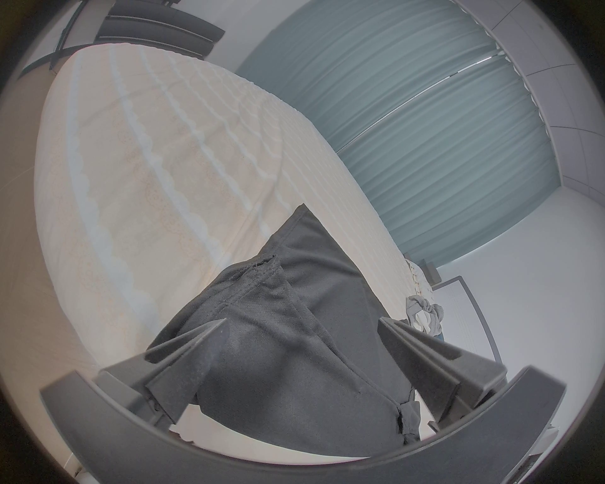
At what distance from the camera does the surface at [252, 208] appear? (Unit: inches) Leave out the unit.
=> 7.9
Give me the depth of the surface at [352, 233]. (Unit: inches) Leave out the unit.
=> 18.1
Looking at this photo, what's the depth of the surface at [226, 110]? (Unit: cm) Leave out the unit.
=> 26.2
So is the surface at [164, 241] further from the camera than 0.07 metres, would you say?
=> yes
